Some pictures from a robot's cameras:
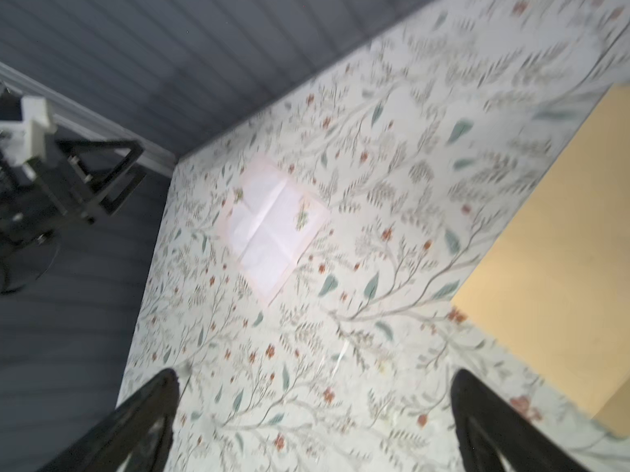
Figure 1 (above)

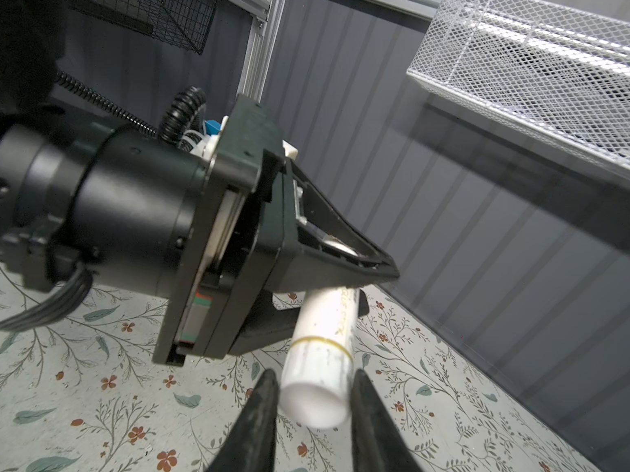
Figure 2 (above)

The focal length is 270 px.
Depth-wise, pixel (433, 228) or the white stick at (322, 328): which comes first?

the white stick at (322, 328)

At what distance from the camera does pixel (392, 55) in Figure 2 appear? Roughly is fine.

0.51 m

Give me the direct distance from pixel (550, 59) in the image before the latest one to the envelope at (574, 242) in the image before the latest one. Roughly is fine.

0.17 m

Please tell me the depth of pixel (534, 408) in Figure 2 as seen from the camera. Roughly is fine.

0.49 m

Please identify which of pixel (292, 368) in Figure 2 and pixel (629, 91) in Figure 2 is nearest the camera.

pixel (292, 368) in Figure 2

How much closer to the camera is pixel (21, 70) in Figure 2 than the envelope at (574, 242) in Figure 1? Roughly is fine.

0.15 m

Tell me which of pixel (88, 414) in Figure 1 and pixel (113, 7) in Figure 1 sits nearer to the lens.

pixel (113, 7) in Figure 1

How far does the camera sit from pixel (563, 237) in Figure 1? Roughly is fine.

0.22 m

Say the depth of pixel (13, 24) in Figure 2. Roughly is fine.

0.06 m

